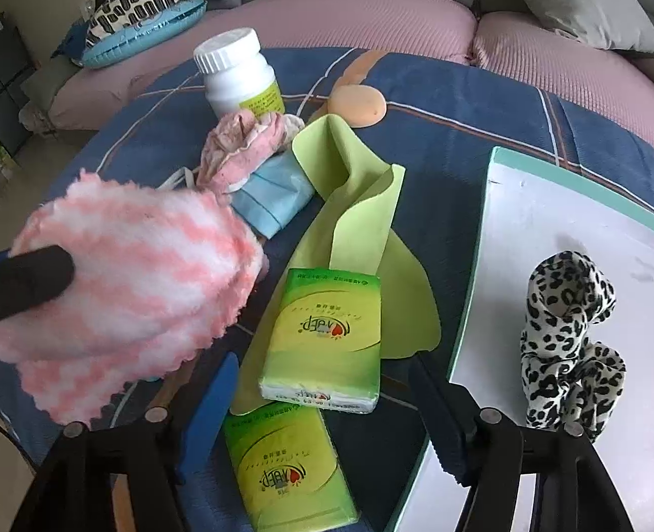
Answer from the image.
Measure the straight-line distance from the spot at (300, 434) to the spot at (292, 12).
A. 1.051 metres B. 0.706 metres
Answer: B
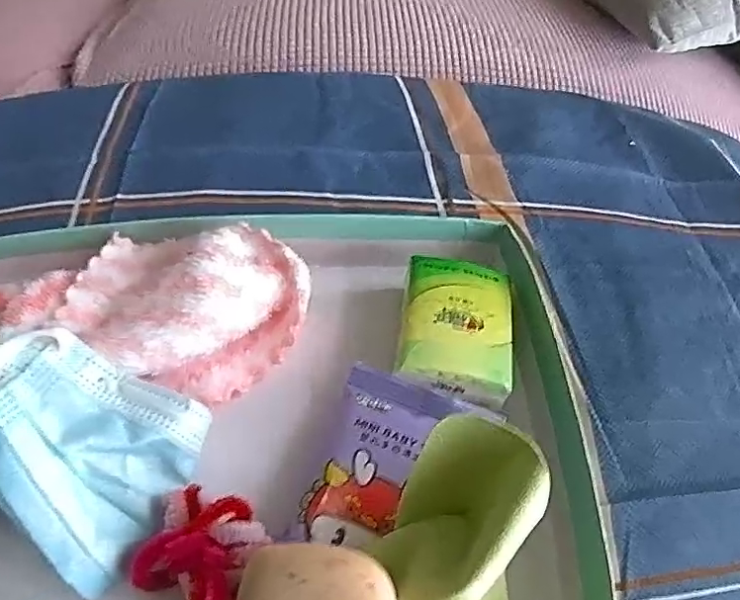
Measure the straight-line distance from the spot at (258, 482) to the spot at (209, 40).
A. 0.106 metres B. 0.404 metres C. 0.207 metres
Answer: B
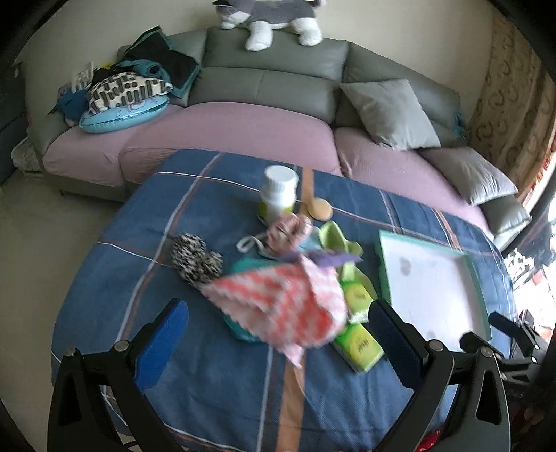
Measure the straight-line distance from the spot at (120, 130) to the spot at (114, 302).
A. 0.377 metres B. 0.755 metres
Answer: B
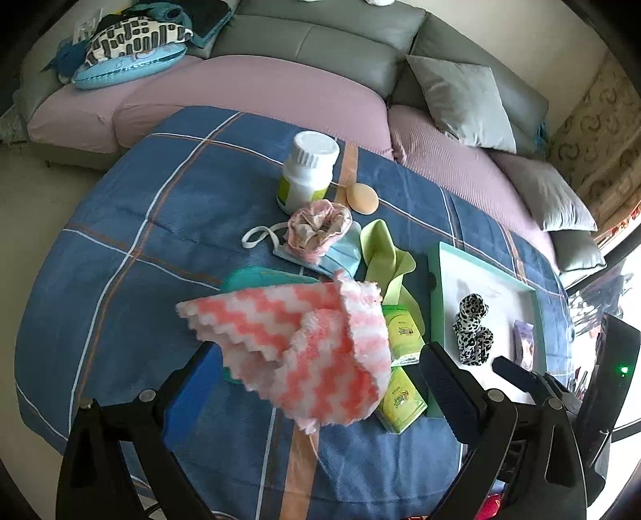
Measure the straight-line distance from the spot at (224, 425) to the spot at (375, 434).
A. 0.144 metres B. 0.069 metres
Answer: A
